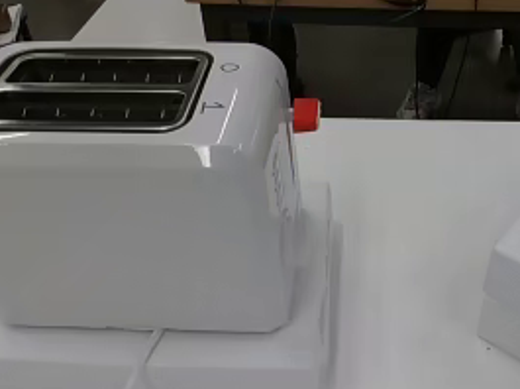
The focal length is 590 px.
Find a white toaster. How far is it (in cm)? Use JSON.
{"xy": [148, 179], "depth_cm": 38.1}
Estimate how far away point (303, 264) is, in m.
0.529
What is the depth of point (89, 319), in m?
0.472
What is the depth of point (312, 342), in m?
0.468
